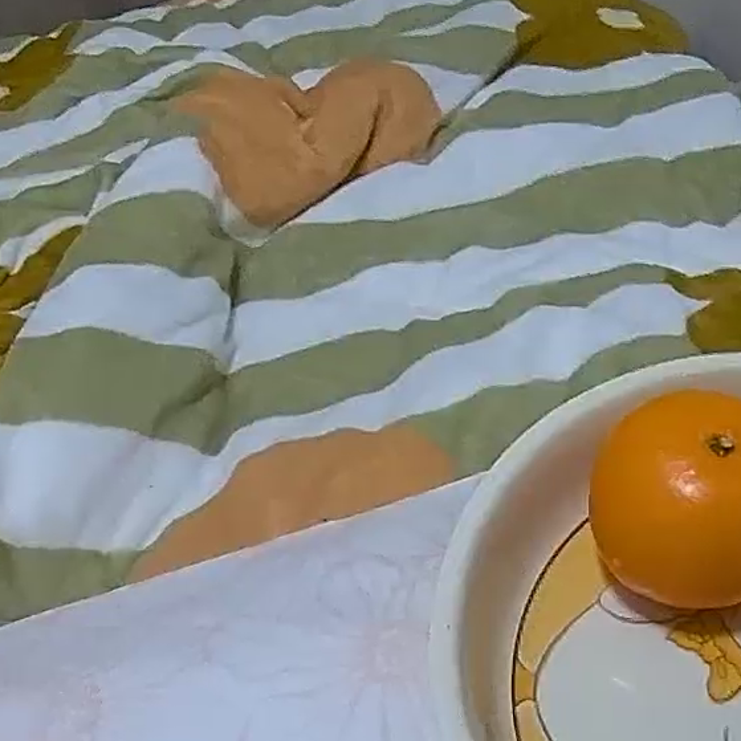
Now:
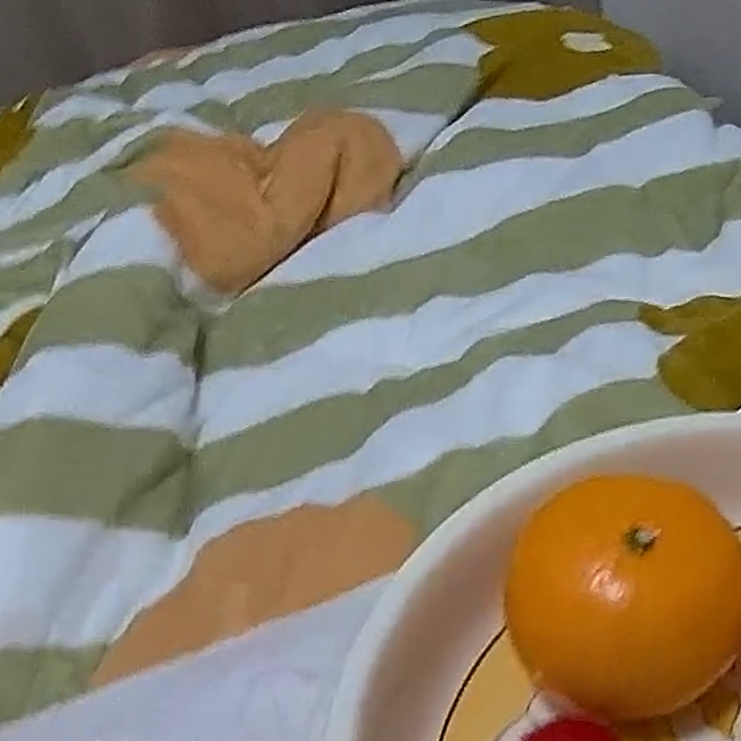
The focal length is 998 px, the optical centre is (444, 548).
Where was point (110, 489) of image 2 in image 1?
[148, 403]
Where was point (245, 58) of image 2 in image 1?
[285, 5]
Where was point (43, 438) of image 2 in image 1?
[85, 347]
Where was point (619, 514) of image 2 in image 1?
[701, 423]
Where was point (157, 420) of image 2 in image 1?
[193, 342]
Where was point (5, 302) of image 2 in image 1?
[42, 220]
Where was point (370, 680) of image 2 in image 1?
[472, 554]
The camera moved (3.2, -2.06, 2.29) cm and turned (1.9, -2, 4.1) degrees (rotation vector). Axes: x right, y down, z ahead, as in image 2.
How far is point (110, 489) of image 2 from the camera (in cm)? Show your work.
Match in image 1: (148, 403)
Lens distortion: too large to triangulate
Estimated depth ≈ 53.8 cm
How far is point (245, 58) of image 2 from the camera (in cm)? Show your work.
Match in image 1: (285, 5)
Lens distortion: too large to triangulate
Estimated depth ≈ 97.9 cm
